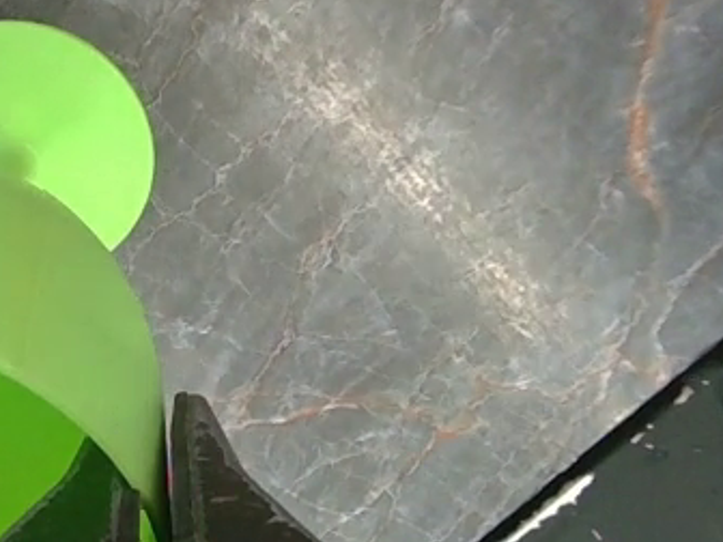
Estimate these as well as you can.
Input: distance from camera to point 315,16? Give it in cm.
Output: It's about 28.6 cm away.
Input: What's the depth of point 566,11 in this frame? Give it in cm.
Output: It's 30.6 cm away.
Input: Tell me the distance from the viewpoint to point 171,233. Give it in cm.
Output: I'd estimate 29.0 cm.
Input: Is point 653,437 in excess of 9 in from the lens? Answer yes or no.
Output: yes
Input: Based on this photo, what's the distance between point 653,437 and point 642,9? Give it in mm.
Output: The distance is about 146 mm.
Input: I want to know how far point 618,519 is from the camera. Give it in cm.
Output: I'd estimate 35.5 cm.
